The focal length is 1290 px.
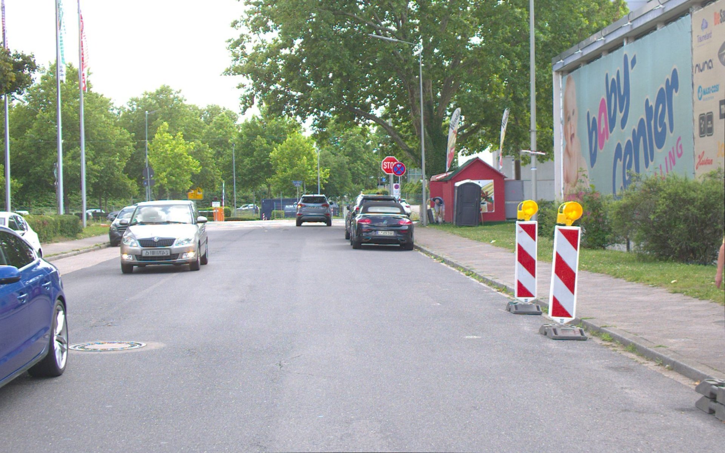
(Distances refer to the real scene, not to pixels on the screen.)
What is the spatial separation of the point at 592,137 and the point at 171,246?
91.5 ft

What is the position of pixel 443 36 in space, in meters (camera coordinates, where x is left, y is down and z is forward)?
(-3.88, -8.65, 60.53)

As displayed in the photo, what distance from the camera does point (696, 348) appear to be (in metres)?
12.7

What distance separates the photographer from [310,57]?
6499 cm

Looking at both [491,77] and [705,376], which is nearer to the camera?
[705,376]

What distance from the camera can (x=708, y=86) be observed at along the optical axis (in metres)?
35.5

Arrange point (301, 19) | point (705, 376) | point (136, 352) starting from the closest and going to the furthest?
1. point (705, 376)
2. point (136, 352)
3. point (301, 19)

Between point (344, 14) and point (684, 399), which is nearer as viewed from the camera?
point (684, 399)

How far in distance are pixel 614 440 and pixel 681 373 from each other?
356 cm

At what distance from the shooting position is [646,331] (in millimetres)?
14200

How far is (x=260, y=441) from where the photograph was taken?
26.9ft

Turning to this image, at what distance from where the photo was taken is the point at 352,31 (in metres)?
60.2

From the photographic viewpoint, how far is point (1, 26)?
5668 centimetres

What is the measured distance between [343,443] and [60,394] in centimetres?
305

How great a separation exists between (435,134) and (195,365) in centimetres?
5455

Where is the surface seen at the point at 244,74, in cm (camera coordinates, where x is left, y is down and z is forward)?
(611, -777, 6854)

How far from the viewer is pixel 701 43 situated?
3619 centimetres

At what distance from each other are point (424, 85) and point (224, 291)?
4513 centimetres

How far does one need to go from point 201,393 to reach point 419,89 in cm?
5532

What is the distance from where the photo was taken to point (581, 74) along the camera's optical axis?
2079 inches

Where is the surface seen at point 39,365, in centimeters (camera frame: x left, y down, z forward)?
(250, 111, 1010)

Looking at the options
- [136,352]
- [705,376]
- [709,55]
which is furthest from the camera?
[709,55]

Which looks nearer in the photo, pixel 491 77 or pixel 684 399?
pixel 684 399
